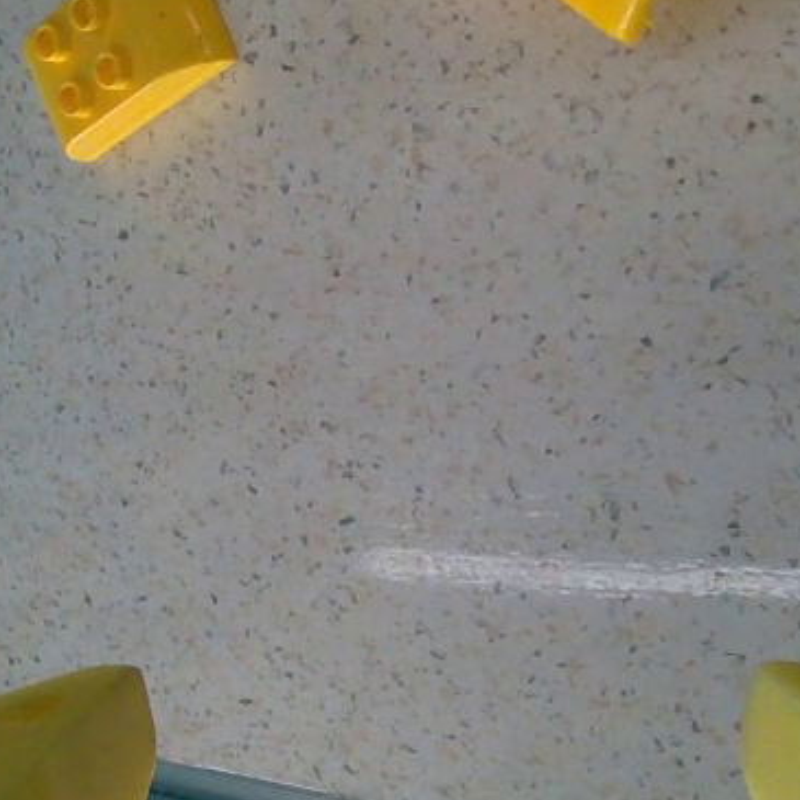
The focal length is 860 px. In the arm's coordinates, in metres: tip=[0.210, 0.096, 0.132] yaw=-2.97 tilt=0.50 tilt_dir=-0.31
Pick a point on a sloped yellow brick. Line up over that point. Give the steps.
Sloped yellow brick: pixel (130, 47)
Going straight down, the gripper lands at: (671, 421)
Offset right in the image ≈ -0.137 m
Offset up in the image ≈ 0.090 m
Image right, in the arm's axes = (cos(yaw), sin(yaw)) = (cos(-2.97), sin(-2.97)) = (-0.985, -0.171)
Image up, in the arm's axes = (-sin(yaw), cos(yaw)) = (0.171, -0.985)
Move = offset right · image right + offset up · image up = -0.137 · (-0.985, -0.171) + 0.090 · (0.171, -0.985) = (0.150, -0.065) m
Target = tip + move = (0.210, 0.096) + (0.150, -0.065) = (0.360, 0.031) m
Distance to move = √(0.150² + (-0.065)²) = 0.163 m
Already lined up (within 0.02 m)? 0.163 ≥ 0.02, so no
